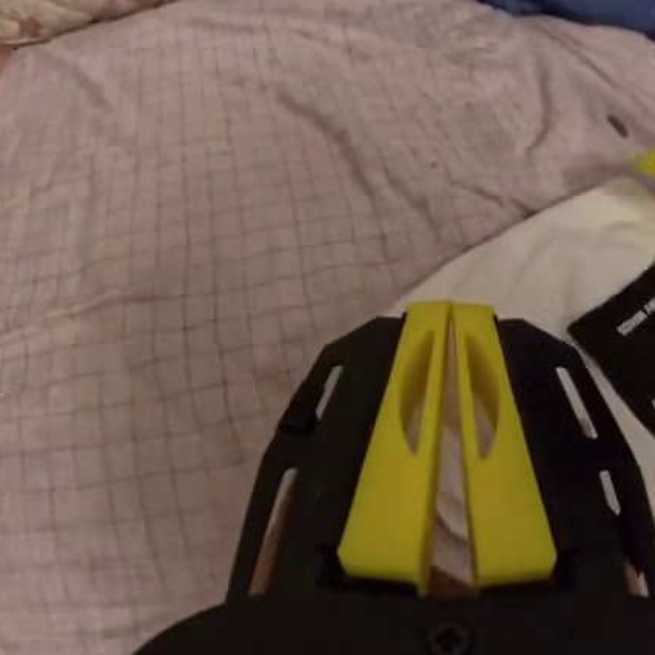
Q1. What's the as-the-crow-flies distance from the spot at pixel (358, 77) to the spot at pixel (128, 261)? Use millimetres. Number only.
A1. 364

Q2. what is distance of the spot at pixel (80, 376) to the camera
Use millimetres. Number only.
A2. 343

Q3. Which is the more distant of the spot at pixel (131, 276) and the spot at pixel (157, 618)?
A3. spot at pixel (131, 276)

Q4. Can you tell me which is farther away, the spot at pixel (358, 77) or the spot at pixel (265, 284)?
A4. spot at pixel (358, 77)

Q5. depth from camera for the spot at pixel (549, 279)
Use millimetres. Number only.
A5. 351

